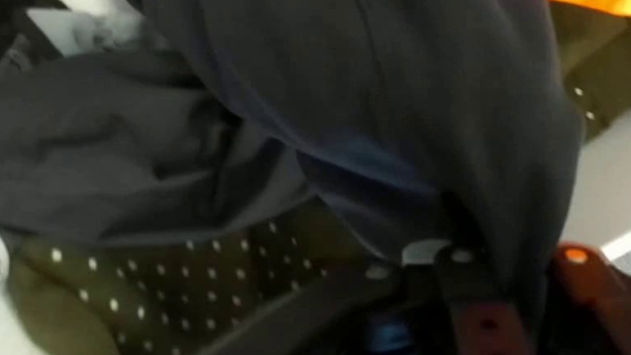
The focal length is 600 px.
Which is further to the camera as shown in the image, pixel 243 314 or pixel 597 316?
pixel 243 314

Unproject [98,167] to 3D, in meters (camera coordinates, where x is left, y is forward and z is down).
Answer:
(0.087, 0.254, -0.004)

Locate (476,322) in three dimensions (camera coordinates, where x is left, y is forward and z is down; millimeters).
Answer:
(-26, 96, 24)

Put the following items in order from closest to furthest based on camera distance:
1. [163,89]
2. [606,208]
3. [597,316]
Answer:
[597,316] < [163,89] < [606,208]

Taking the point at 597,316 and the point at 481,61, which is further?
the point at 481,61

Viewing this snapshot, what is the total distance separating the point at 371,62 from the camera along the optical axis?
129 millimetres

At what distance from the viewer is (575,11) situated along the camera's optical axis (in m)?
0.286

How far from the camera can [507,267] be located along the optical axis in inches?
4.71

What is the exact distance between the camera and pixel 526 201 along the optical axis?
0.120 m

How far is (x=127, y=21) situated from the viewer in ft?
1.001

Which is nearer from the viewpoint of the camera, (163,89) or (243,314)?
(163,89)

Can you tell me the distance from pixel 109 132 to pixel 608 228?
0.233 meters

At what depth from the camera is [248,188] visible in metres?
0.261

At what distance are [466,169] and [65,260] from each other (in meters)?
0.226

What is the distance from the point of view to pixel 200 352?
1.032ft

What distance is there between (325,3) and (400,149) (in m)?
0.036

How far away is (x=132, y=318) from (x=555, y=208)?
0.239 m

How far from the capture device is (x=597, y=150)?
0.344 m

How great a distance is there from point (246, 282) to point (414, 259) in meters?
0.195

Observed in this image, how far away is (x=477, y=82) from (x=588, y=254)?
0.046 meters

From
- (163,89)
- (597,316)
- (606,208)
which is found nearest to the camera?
(597,316)

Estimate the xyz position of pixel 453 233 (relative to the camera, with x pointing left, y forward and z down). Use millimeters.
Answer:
(-32, 137, 13)

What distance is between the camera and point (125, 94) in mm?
260
